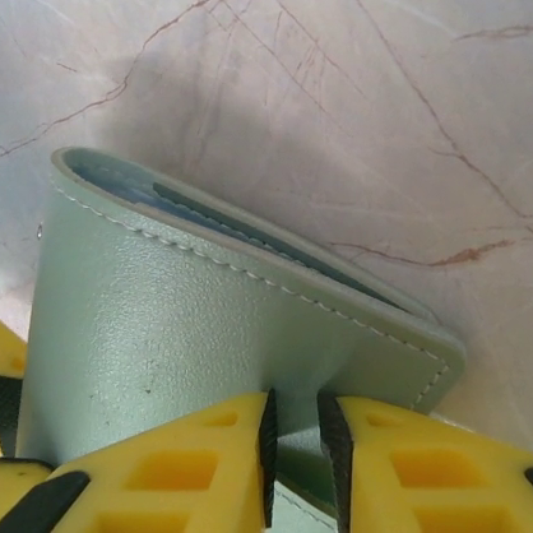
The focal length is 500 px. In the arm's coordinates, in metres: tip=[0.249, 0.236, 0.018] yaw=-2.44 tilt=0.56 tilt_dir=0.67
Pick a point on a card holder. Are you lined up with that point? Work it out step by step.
Card holder: at (188, 328)
Going straight down, the gripper lands at: (304, 417)
Gap right in the image ~ -0.017 m
Gap up in the image ~ 0.020 m
Image right, in the arm's axes = (cos(yaw), sin(yaw)) = (cos(-2.44), sin(-2.44)) = (-0.764, -0.645)
Image up, in the arm's axes = (-sin(yaw), cos(yaw)) = (0.645, -0.764)
Move = gap right * image right + gap up * image up = -0.017 * (-0.764, -0.645) + 0.020 * (0.645, -0.764) = (0.026, -0.004) m
Target = tip + move = (0.249, 0.236) + (0.026, -0.004) = (0.275, 0.232) m
Distance to move = sqrt(0.026**2 + (-0.004)**2) = 0.026 m
Lined up (within 0.02 m)? 0.026 >= 0.02, so no
